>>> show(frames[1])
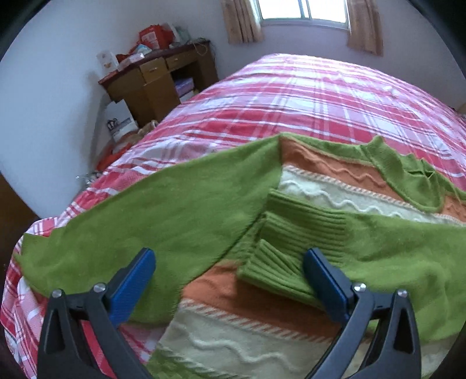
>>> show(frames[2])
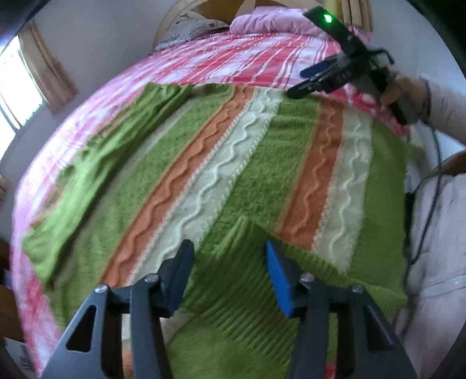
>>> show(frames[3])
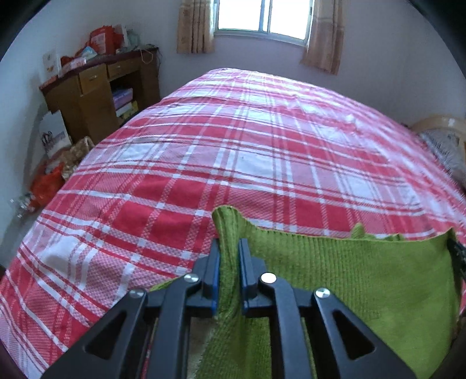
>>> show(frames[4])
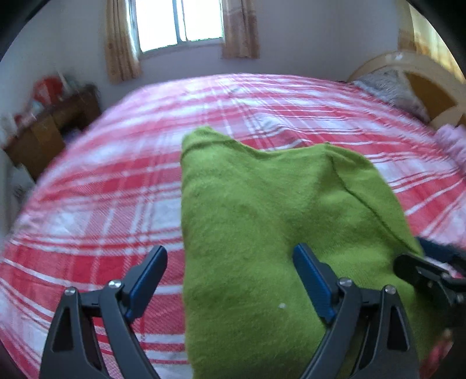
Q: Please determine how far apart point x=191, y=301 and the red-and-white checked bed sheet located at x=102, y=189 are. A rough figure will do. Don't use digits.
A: Two hundred nine millimetres.
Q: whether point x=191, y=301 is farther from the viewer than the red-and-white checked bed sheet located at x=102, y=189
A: Nope.
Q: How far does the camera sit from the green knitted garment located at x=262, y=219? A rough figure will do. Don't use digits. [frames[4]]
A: One hundred twenty-two millimetres.
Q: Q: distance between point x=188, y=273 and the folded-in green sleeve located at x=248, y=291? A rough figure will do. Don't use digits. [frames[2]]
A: Thirty-nine millimetres.
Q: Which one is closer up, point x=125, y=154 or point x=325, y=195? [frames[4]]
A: Point x=325, y=195.
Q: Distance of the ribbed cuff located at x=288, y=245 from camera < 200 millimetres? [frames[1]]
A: Yep.
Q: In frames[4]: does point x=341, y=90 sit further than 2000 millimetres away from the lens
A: Nope.
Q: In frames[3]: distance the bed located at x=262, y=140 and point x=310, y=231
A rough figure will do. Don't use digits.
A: One hundred sixty-two millimetres.
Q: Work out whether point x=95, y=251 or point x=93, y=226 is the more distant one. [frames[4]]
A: Point x=93, y=226.
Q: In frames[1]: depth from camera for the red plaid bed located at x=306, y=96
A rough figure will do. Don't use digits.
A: Two hundred seventy-nine millimetres.
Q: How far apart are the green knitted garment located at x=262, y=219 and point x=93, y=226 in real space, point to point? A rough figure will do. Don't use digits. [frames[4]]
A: One hundred eighty-three millimetres.
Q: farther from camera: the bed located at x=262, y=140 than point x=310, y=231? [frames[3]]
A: Yep.
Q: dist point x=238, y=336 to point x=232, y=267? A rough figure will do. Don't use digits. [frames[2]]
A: Forty-seven millimetres.
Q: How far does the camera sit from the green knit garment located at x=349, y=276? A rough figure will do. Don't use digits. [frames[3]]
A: One hundred seventeen millimetres.
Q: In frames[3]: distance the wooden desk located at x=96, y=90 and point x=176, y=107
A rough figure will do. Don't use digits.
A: One thousand one hundred twenty-four millimetres.
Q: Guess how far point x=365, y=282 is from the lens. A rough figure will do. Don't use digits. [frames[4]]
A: Eighty-eight millimetres.
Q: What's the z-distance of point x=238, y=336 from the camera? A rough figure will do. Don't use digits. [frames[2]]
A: Eighty-six millimetres.
